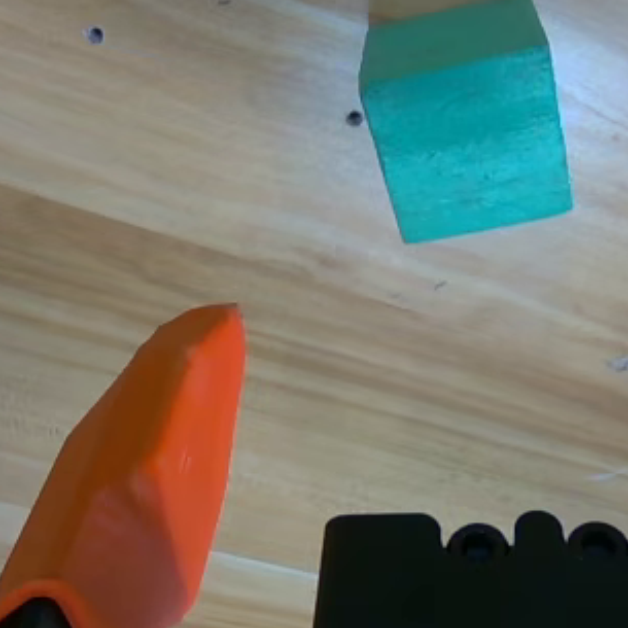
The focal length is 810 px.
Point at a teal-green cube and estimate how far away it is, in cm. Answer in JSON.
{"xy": [460, 95], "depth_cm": 16.8}
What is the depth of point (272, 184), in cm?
22.5
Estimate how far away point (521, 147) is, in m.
0.175
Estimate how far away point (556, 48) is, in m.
0.204
